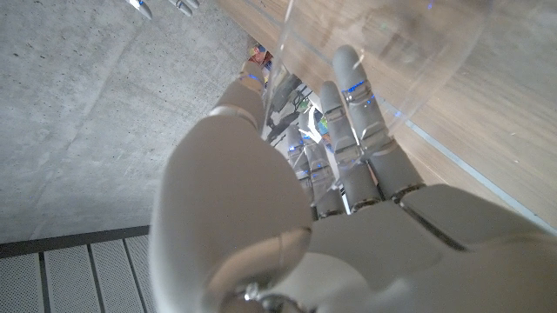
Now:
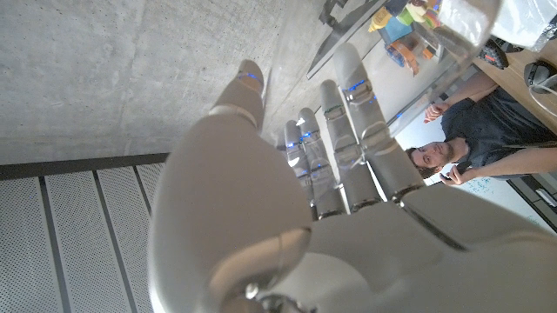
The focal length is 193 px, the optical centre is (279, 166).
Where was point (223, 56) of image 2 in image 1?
[173, 140]
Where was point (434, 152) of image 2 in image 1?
hidden
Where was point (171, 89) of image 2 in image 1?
[111, 167]
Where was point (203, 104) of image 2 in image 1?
[146, 181]
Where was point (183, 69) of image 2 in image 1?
[128, 151]
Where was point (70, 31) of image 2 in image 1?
[0, 118]
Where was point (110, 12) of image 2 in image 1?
[55, 104]
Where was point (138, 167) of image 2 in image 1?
[47, 253]
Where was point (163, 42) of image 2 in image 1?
[110, 128]
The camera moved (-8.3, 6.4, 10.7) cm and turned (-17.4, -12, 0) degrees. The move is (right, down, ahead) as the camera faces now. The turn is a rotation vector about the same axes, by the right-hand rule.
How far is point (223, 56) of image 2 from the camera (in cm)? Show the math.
Same point in image 1: (173, 140)
Lens distortion: small, but non-square pixels can throw off triangulation
Depth by eye ≈ 114.1 cm
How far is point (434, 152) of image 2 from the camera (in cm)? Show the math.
Same point in image 1: hidden, so can't triangulate
Depth by eye ≈ 104.8 cm
